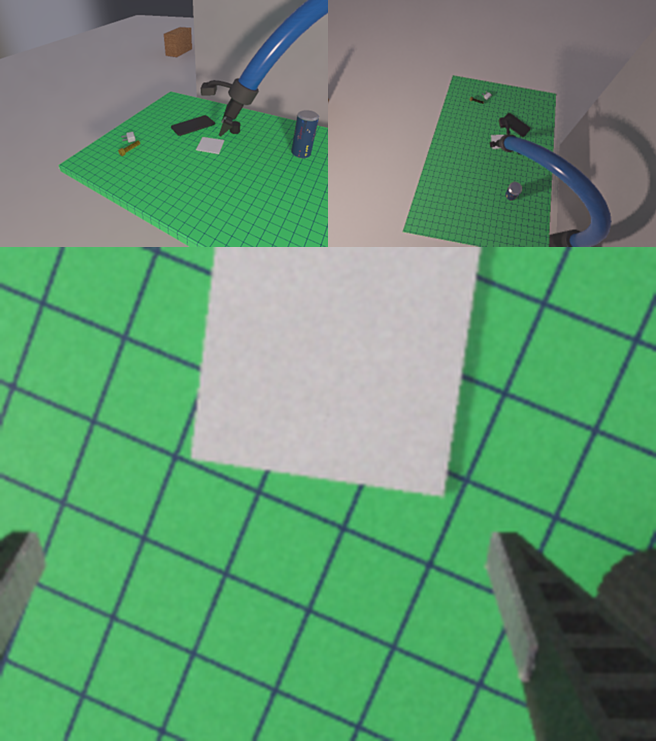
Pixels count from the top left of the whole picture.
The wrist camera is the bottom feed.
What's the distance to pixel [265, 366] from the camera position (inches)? 6.9in.
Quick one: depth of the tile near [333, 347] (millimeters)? 172mm.
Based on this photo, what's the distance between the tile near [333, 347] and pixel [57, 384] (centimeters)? 8.2cm.
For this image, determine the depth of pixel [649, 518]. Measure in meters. 0.180m.
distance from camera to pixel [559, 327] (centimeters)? 16.9cm.
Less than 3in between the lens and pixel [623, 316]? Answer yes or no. No.
